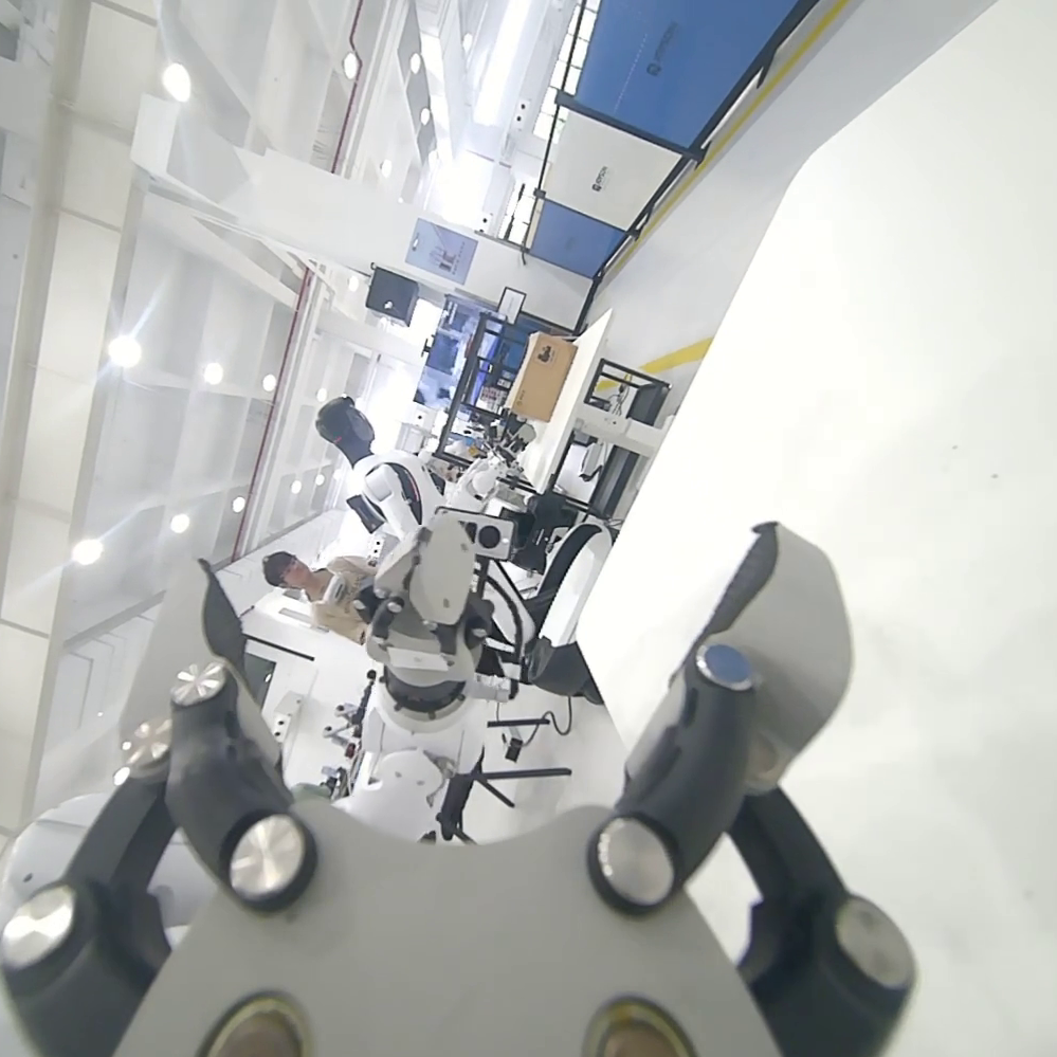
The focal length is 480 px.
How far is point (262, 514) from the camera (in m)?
5.244
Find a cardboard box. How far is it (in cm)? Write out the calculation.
Position in the image: (547, 362)
Endpoints: (526, 417), (555, 336)
Size in pixels = √((555 − 526)² + (417 − 336)²) = 86 px
Real size ≈ 33.4 cm
Depth = focal length × real size / size in pixels = 480 × 33.4 / 86 = 186.4 cm
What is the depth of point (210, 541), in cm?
486.5
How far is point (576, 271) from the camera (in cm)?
482.2
